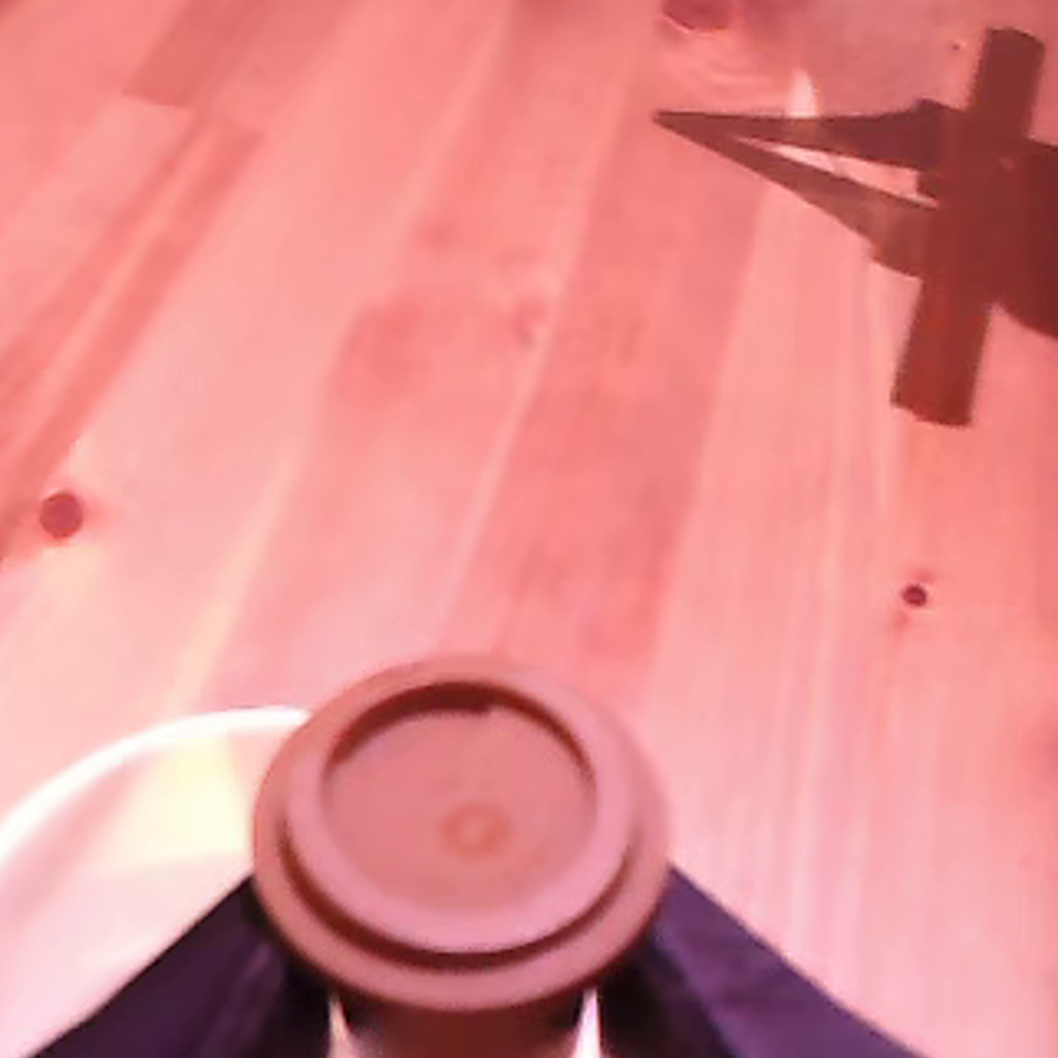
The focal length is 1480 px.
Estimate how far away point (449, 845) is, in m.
0.105
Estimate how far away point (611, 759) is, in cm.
10.7
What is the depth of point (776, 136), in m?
0.439
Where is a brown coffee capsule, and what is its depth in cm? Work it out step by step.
Position in the image: (463, 842)
Endpoints: (356, 687), (572, 1011)
Size in pixels = sqrt((572 - 356)^2 + (1011 - 687)^2) = 389 px
Real size ≈ 2.8 cm
Distance from the camera = focal length * real size / size in pixels = 1480 * 2.8 / 389 = 10.7 cm
